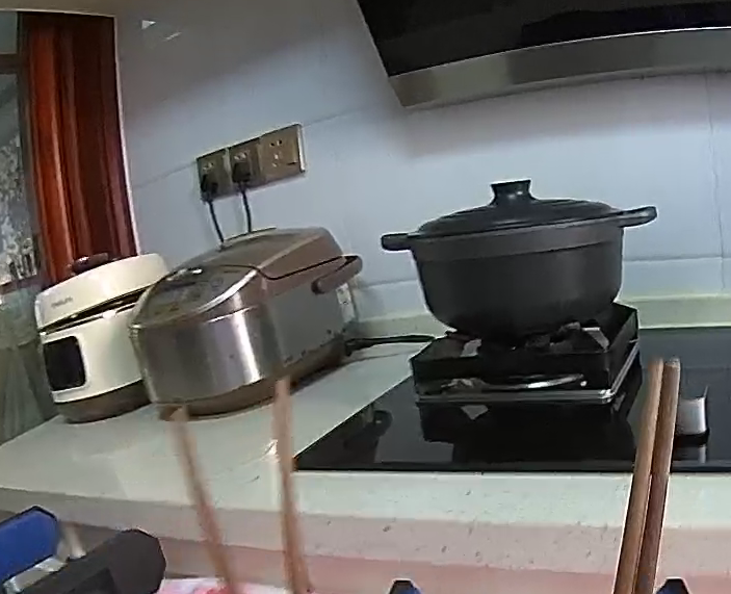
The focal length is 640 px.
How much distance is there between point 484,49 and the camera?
0.83m

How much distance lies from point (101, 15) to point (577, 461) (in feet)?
4.71

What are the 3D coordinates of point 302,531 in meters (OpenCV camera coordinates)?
(-0.056, 0.181, 0.488)

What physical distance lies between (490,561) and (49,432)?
92.2cm

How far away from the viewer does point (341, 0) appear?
1062 mm

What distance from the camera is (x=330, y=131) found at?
1.11m

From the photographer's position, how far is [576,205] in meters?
0.64

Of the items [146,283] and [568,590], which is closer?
[568,590]

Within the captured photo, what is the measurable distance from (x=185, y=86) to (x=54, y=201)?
0.38 metres

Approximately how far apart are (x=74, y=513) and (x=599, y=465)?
590mm

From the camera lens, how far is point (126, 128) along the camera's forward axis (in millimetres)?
1381

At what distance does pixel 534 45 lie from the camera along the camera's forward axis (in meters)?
0.80

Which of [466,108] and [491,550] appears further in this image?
[466,108]

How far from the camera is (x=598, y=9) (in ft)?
2.41

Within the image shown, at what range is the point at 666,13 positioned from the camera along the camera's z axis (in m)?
0.70

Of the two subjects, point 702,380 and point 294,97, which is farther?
point 294,97

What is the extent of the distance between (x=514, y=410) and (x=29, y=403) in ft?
4.16

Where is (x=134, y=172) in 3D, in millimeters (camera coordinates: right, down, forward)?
(-531, -298, 1384)

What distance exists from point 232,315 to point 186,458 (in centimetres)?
23.9

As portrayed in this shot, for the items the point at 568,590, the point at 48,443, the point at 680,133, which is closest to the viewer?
the point at 568,590

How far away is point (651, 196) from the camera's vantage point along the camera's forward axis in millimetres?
865

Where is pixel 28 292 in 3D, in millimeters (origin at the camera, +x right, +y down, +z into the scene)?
(-817, -55, 1403)

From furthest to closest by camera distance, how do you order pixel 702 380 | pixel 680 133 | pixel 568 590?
pixel 680 133 → pixel 702 380 → pixel 568 590
